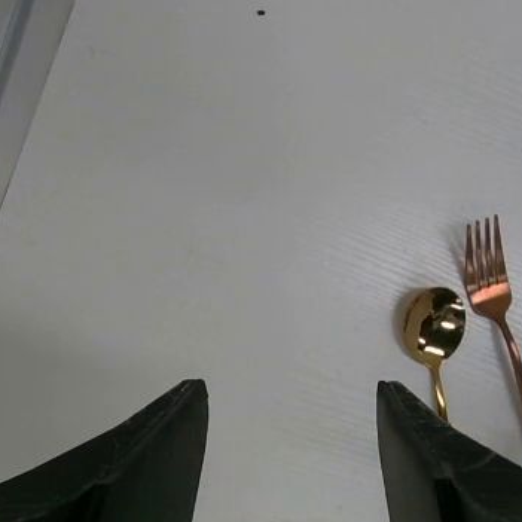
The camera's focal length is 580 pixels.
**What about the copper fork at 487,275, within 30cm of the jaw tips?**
Yes.

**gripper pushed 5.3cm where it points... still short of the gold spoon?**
Yes.

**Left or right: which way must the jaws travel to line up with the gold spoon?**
right

